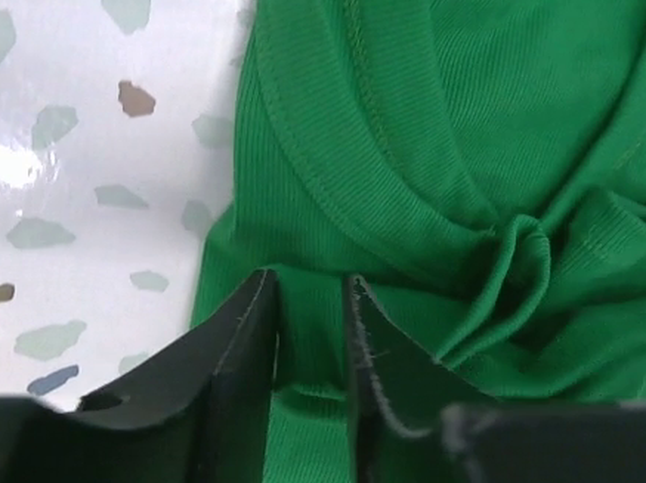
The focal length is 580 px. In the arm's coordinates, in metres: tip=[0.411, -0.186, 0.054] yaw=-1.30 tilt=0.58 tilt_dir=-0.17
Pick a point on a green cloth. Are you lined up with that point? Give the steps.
Green cloth: at (522, 34)
Where the gripper would land: (291, 252)
Gap right in the picture: about 0.073 m
Gap up in the picture: about 0.060 m
Picture right, in the arm's axes = (cos(yaw), sin(yaw)) = (cos(-1.30), sin(-1.30)) = (0.267, -0.964)
Picture up, in the arm's axes = (-sin(yaw), cos(yaw)) = (0.964, 0.267)
Move = gap right * picture right + gap up * picture up = 0.073 * (0.267, -0.964) + 0.060 * (0.964, 0.267) = (0.077, -0.054) m
New position = tip + move = (0.411, -0.186) + (0.077, -0.054) = (0.488, -0.240) m
Length of the move = sqrt(0.077^2 + (-0.054)^2) = 0.094 m
Lined up (within 0.02 m)? 0.094 >= 0.02, so no
